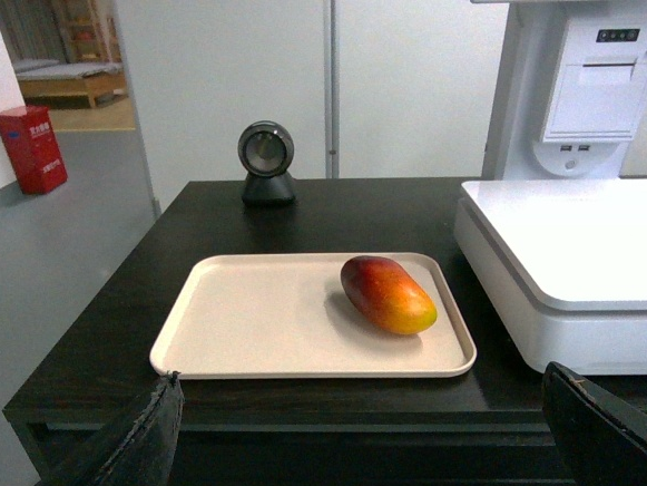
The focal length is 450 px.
[request] Could you work out how far sideways the hand needs to shift to line up with the tray?
[a] right by 7.5 cm
[b] left by 7.5 cm
[reply] b
